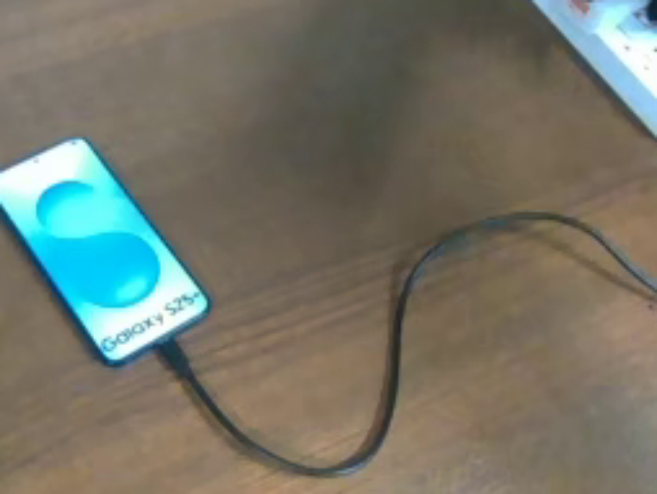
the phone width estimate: 7 centimetres
